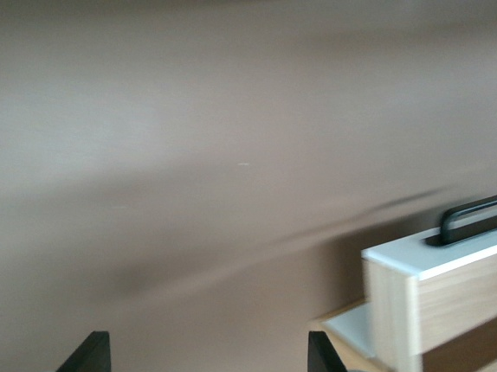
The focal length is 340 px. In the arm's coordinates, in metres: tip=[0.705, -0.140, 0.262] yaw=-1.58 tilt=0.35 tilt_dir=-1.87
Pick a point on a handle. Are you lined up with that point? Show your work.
Handle: pixel (448, 235)
Where the gripper would land: (150, 225)
Offset right in the image ≈ 0.338 m
Offset up in the image ≈ -0.019 m
Image right, in the arm's axes = (cos(yaw), sin(yaw)) = (cos(-1.58), sin(-1.58)) = (-0.009, -1.000)
Image up, in the arm's axes = (-sin(yaw), cos(yaw)) = (1.000, -0.009)
Move = offset right × image right + offset up × image up = 0.338 × (-0.009, -1.000) + (-0.019) × (1.000, -0.009) = (-0.022, -0.338) m
Goal = tip + move = (0.705, -0.140) + (-0.022, -0.338) = (0.683, -0.478) m
Length of the move = √((-0.022)² + (-0.338)²) = 0.339 m
Lined up (within 0.02 m)? 0.339 ≥ 0.02, so no
